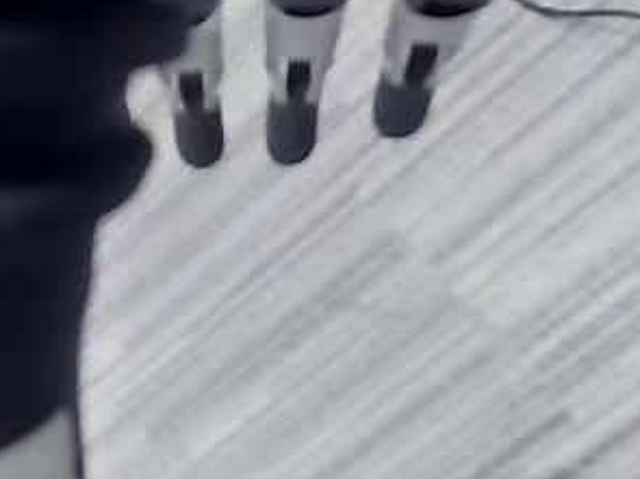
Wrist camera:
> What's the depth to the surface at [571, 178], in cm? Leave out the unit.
64.3
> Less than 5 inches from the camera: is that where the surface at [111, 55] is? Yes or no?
Yes.
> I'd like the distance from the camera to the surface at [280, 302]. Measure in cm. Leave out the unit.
70.9
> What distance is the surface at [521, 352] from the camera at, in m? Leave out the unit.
0.607
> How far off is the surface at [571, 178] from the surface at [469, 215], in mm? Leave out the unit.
91
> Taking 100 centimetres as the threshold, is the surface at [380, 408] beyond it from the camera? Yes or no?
No.
